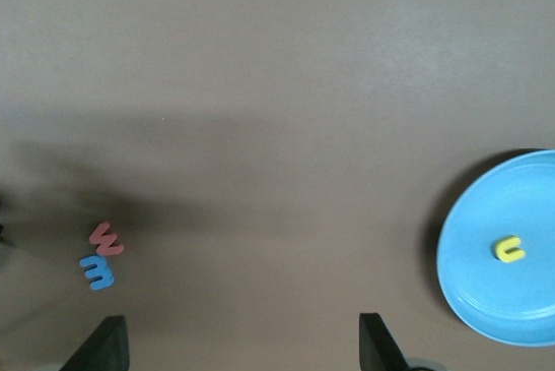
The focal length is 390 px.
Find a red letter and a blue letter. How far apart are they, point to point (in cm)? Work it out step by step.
Red letter: pixel (105, 237), depth ≈ 39.7 cm
Blue letter: pixel (98, 270), depth ≈ 40.6 cm
Offset across the image ≈ 3.8 cm
Depth offset = 40.6 − 39.7 = 0.9 cm
Total distance = √(offset across the image² + depth offset²) = √(3.8² + 0.9²) = 3.9 cm
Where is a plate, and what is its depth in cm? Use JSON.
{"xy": [541, 282], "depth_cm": 39.3}
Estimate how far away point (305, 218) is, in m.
0.40
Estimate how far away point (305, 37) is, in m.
0.36
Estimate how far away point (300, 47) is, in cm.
35.9
